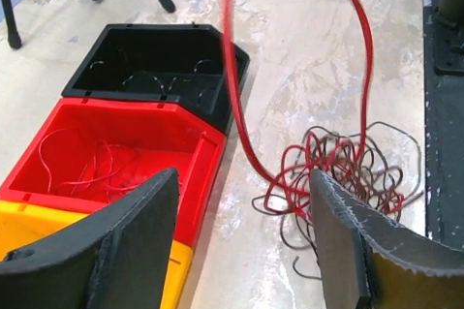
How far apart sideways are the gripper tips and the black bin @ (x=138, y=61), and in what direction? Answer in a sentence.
In the left-right direction, the black bin @ (x=138, y=61) is displaced from the claw by 15.6 cm left.
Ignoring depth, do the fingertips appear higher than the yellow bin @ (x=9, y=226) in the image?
Yes.
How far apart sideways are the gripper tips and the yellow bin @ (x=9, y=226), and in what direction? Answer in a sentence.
In the left-right direction, the yellow bin @ (x=9, y=226) is displaced from the claw by 22.3 cm left.
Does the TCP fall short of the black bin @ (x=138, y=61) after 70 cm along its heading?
no
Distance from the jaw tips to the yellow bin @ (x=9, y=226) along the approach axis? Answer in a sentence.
In the pointing direction, the distance still to close between the jaws and the yellow bin @ (x=9, y=226) is 7.3 cm.
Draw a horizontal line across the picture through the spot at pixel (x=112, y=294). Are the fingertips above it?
Yes.
